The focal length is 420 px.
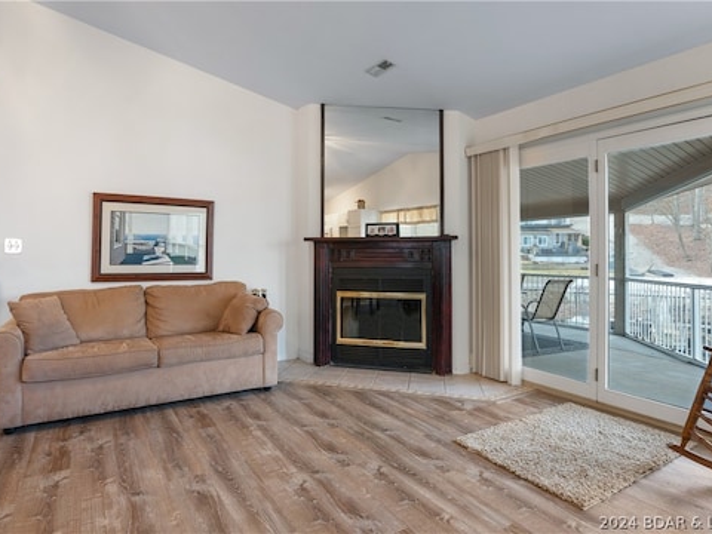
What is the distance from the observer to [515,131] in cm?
391

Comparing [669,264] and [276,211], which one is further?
[276,211]

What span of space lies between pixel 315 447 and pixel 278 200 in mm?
2650

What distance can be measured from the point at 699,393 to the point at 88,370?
3.57 metres

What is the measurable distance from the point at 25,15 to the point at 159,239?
1995mm

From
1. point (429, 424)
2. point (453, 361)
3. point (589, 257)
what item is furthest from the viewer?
point (453, 361)

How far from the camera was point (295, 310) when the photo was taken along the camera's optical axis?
4.40 meters

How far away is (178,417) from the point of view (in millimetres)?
2818

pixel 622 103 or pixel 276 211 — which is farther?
pixel 276 211

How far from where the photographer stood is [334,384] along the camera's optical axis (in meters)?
3.63

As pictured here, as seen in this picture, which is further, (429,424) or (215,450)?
(429,424)

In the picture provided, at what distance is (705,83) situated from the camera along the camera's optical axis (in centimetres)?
268

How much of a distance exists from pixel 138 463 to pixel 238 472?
1.84 feet

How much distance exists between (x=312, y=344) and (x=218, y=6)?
301 centimetres

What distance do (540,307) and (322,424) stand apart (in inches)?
86.2

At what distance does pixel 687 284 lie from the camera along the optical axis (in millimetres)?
2985

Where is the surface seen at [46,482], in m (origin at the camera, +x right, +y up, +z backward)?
(-1.52, -1.06, -1.92)

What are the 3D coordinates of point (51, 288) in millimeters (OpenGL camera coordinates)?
(-2488, -175, -3199)

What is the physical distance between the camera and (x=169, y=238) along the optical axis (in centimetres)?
371

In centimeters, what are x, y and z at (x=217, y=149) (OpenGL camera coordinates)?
(-137, 115, -401)

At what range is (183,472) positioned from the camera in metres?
2.09

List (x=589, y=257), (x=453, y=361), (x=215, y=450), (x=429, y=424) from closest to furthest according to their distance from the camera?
(x=215, y=450)
(x=429, y=424)
(x=589, y=257)
(x=453, y=361)

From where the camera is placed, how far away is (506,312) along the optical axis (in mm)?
3858
